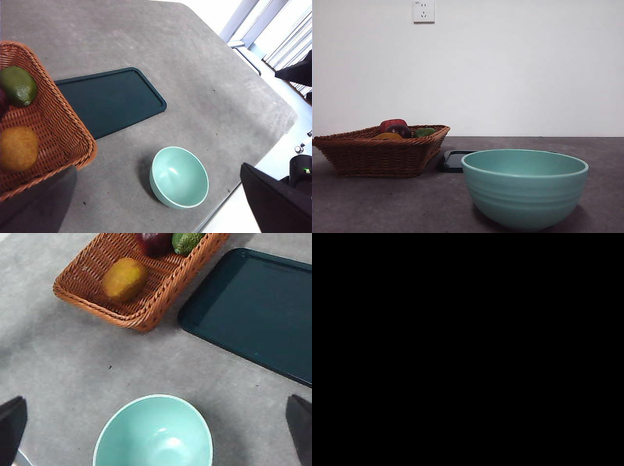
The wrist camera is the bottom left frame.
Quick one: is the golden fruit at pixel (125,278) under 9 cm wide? yep
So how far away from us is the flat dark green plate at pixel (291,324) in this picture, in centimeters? 42.9 cm
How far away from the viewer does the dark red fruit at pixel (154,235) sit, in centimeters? 53.0 cm
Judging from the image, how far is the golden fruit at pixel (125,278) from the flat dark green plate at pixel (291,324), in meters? 0.231 m
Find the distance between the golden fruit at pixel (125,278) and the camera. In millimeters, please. 504 mm
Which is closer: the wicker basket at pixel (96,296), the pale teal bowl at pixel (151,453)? the pale teal bowl
